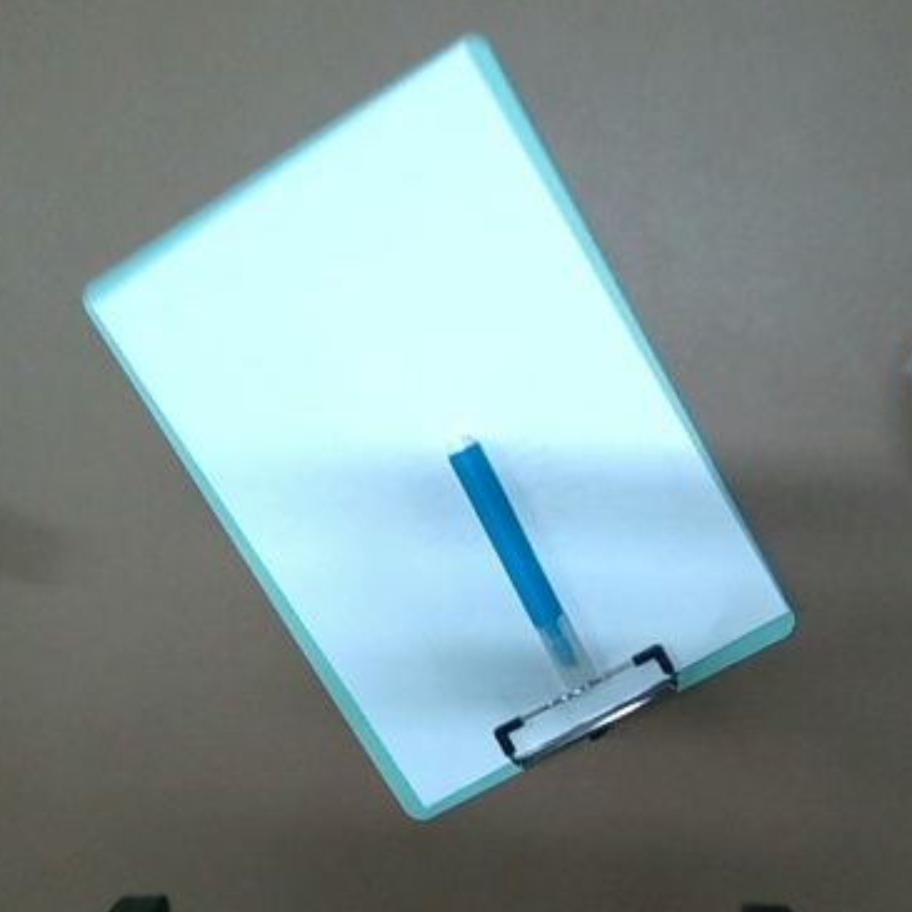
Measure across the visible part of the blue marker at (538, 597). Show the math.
True span ~ 13.4 cm
Opposite edges: (459, 440), (583, 685)
Span in the image = sqrt((583 - 459)**2 + (685 - 440)**2) = 275 px
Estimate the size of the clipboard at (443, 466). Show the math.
True span ~ 28.0 cm
Opposite edges: (279, 161), (561, 685)
Span in the image = sqrt((561 - 279)**2 + (685 - 161)**2) = 595 px
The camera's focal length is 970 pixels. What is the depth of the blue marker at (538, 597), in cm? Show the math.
Distance = focal length * true span / span in the image = 970 * 13.4 / 275 = 47.3 cm
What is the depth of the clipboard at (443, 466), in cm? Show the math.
Distance = focal length * true span / span in the image = 970 * 28.0 / 595 = 45.6 cm
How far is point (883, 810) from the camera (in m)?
0.488
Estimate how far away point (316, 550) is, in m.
0.478
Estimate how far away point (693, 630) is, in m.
0.471
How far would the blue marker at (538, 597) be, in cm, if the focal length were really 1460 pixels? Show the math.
Distance = focal length * true span / span in the image = 1460 * 13.4 / 275 = 71.1 cm
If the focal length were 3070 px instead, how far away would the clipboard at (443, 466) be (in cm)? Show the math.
Distance = focal length * true span / span in the image = 3070 * 28.0 / 595 = 144.5 cm
